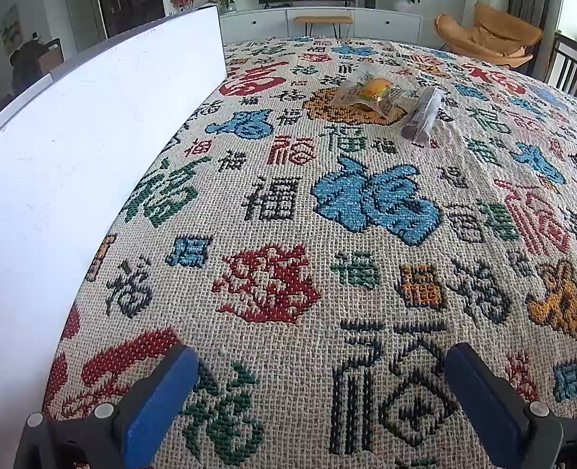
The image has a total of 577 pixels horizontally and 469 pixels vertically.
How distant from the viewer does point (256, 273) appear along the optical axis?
13.7 centimetres

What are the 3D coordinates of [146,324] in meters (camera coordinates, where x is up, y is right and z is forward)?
(-0.041, -0.069, 0.123)

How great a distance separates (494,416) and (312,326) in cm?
7.9

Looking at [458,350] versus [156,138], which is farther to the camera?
[156,138]

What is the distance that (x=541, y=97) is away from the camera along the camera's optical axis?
0.317m

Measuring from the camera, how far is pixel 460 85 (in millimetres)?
296

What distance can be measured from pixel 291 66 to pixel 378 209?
278mm

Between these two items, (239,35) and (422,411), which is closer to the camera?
(422,411)

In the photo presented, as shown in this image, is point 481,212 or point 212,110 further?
point 212,110

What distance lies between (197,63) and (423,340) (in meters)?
0.301

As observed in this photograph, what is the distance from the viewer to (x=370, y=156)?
0.624ft

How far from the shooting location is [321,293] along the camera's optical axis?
0.127 meters

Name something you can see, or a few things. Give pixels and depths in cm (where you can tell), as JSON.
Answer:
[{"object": "tablecloth", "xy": [363, 231], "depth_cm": 14.7}, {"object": "dark snack", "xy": [425, 117], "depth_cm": 20.3}, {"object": "tall white board", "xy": [55, 165]}, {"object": "TV cabinet", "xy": [272, 24], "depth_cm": 217.2}, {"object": "orange snack", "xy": [370, 91], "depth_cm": 22.6}]

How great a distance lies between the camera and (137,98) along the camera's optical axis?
176mm

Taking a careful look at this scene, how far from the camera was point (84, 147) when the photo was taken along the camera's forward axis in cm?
13.6

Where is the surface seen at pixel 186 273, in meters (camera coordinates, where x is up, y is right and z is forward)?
(-0.019, -0.052, 0.140)

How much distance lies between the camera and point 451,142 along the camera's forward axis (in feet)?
0.657

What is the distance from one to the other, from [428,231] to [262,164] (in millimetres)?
115
